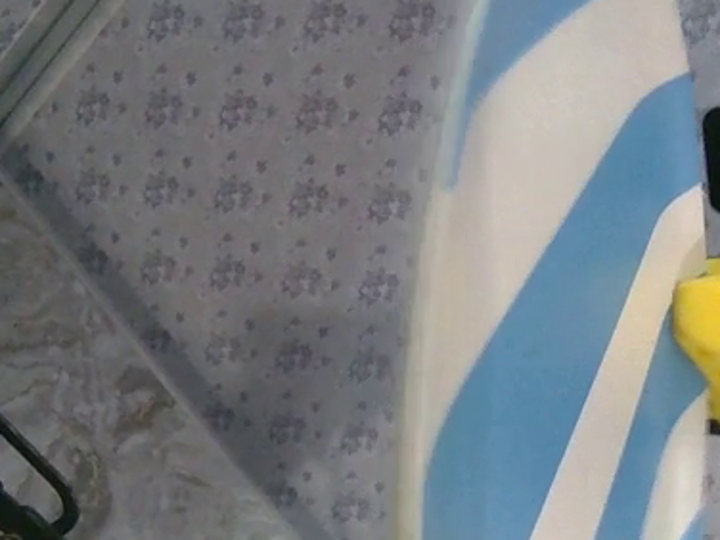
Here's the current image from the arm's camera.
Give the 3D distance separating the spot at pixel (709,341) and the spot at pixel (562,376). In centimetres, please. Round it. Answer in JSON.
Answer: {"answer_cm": 9}
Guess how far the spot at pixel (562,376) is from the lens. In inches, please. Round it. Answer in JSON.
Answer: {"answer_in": 6}
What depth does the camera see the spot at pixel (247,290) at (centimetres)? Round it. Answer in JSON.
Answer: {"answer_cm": 83}
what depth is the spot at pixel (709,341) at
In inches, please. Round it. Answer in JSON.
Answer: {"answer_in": 8}
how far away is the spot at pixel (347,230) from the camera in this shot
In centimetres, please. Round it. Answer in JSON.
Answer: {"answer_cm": 78}
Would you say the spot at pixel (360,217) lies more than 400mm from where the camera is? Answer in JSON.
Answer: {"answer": true}
